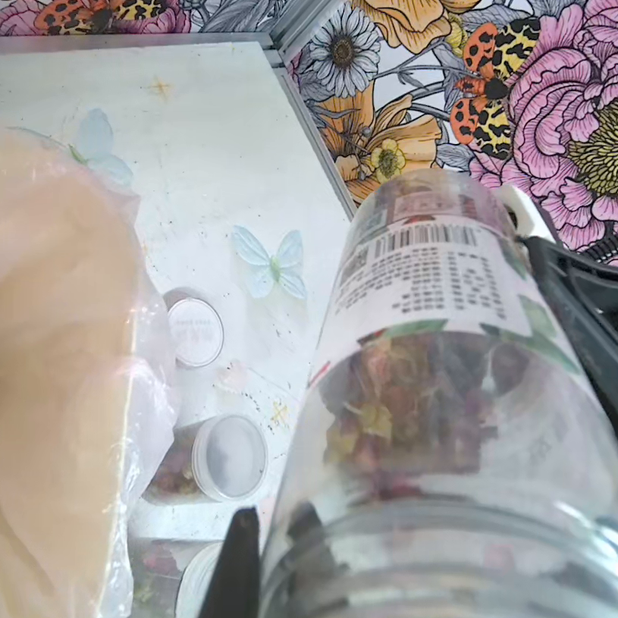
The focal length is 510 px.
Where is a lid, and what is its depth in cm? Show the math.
Position in the image: (197, 330)
Opposite edges: (191, 297), (203, 365)
Span in pixels = √((203 - 191)² + (365 - 297)²) = 69 px
Physical span ≈ 6.4 cm
Distance = focal length × physical span / span in pixels = 510 × 6.4 / 69 = 47.3 cm
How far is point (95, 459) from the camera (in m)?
0.174
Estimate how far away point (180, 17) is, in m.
0.651
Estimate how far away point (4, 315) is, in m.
0.260
